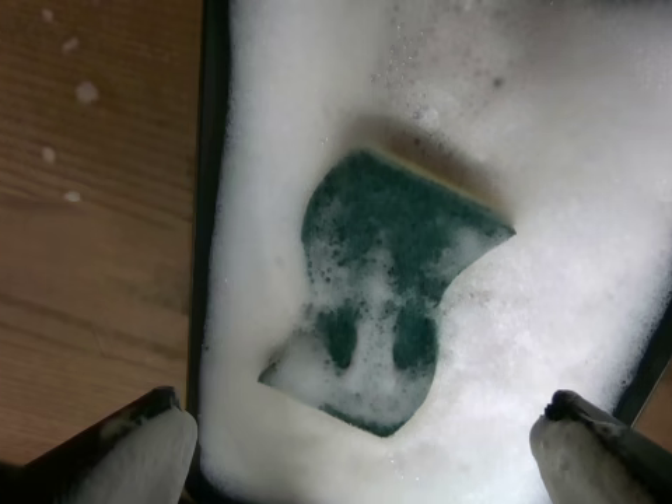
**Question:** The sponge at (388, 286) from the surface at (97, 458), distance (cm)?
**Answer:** Best guess: 13.9 cm.

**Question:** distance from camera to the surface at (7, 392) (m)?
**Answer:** Approximately 0.293 m.

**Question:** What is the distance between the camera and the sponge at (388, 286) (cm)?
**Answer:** 19.8 cm.

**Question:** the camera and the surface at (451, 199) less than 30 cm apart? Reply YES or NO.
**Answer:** YES

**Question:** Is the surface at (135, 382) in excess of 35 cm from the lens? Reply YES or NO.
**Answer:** NO

